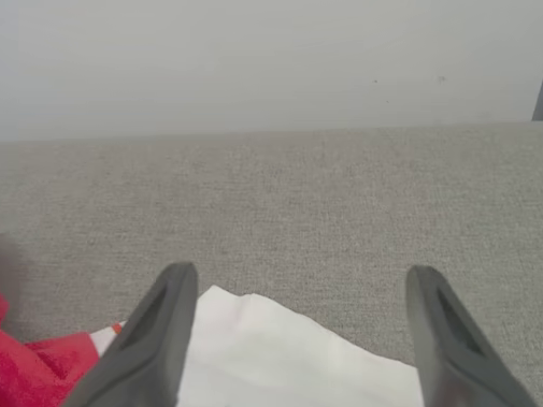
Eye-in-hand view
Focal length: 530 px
Judging by depth only, is the spot at pixel (430, 168) nearer to the viewer than the spot at pixel (128, 96)? (yes/no)
=> yes
Judging by depth only, is the spot at pixel (475, 248) nearer to the viewer than the spot at pixel (152, 84)? (yes/no)
=> yes
Judging by depth only, is the spot at pixel (101, 68) nearer to the viewer than the spot at pixel (525, 351)? (yes/no)
=> no
For the log: distance between the spot at pixel (128, 96) and the spot at pixel (475, 248)? Round it.
=> 0.39 m
Compute the depth of the spot at pixel (293, 259) in camera coordinates. Round it.
=> 0.28 m
What is the Euclidean distance between the spot at pixel (430, 168) and the spot at pixel (152, 84)? Round it.
=> 0.31 m
The spot at pixel (525, 351) and the spot at pixel (293, 259): distance? Round it.
=> 0.12 m
